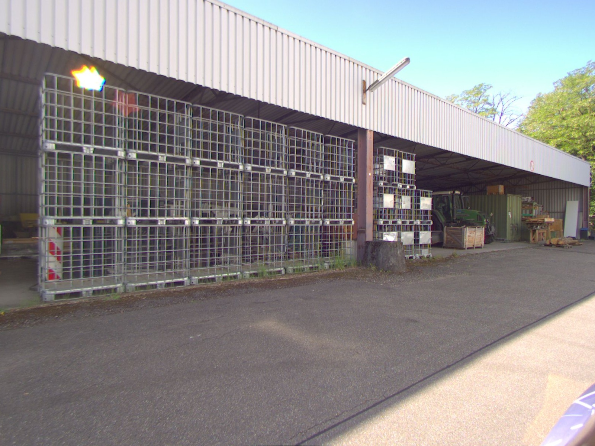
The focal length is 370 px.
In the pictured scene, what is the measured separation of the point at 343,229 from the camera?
12.3 meters

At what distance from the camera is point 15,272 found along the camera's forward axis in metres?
8.49

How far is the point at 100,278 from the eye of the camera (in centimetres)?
693

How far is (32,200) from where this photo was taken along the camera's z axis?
17.1 metres

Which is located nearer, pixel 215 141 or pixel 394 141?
pixel 215 141

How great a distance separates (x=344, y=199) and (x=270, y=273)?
10.3 ft

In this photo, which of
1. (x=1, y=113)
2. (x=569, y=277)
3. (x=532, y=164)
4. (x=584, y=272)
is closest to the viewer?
(x=569, y=277)

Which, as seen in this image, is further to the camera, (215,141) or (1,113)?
(1,113)

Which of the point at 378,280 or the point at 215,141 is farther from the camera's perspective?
the point at 378,280

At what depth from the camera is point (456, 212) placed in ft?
67.7

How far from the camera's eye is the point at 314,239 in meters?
9.94

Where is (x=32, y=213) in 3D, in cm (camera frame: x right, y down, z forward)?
(-1250, -43, 1714)

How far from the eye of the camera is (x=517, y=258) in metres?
13.4

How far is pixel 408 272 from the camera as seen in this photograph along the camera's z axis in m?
9.47

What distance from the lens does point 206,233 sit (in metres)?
8.47

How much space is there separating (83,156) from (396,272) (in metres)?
7.30

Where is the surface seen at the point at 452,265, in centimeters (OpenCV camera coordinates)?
(466, 123, 1120)

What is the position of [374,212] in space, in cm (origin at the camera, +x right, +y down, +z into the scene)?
(265, -35, 1276)

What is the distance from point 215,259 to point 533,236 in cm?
2081

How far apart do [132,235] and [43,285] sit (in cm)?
183

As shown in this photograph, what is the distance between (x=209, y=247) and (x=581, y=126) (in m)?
46.4

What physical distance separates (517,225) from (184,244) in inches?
894

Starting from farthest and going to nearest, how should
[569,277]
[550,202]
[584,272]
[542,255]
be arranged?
[550,202], [542,255], [584,272], [569,277]
